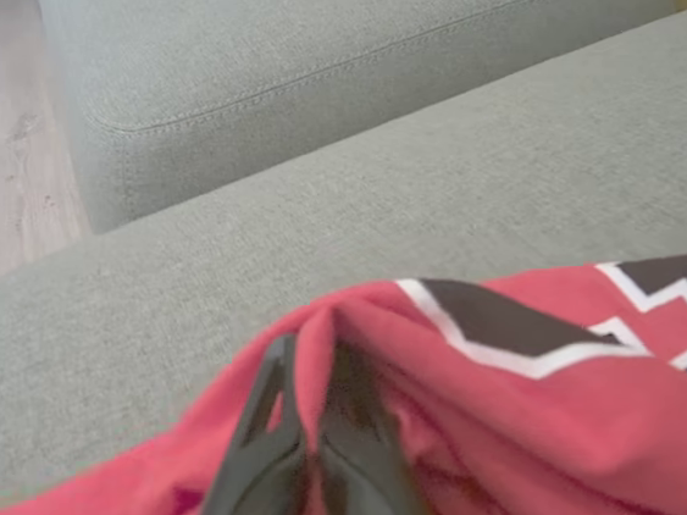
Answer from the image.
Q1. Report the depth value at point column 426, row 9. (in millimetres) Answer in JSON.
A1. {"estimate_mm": 499}

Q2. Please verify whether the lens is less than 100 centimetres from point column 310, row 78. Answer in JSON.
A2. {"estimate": true}

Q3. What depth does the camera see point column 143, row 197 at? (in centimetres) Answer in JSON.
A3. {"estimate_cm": 45.4}

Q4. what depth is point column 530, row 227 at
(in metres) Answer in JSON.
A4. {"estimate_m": 0.213}

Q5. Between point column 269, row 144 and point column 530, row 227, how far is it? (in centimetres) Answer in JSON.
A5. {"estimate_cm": 28.6}

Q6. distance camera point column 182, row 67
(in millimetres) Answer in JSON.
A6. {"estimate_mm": 469}

